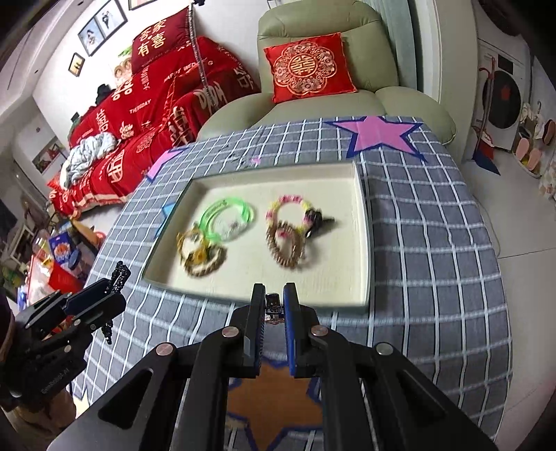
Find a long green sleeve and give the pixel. I can't spot any long green sleeve.
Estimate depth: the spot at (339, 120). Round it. 43 cm
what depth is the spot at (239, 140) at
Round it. 48 cm
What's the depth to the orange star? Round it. 17 cm
